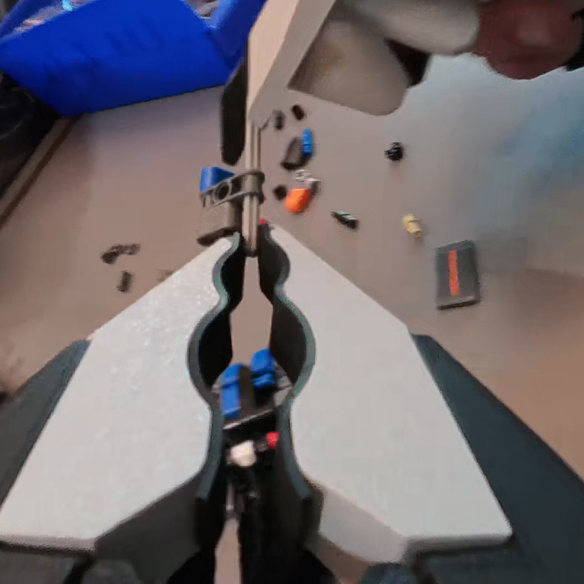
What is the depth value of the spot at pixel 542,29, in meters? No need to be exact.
0.19 m.

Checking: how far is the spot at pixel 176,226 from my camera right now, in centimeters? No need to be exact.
36 cm.

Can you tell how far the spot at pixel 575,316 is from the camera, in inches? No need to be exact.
8 in.

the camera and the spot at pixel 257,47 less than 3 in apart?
No.

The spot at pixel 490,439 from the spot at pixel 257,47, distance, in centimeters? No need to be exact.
12 cm.

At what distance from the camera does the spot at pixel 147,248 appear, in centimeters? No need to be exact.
36 cm.

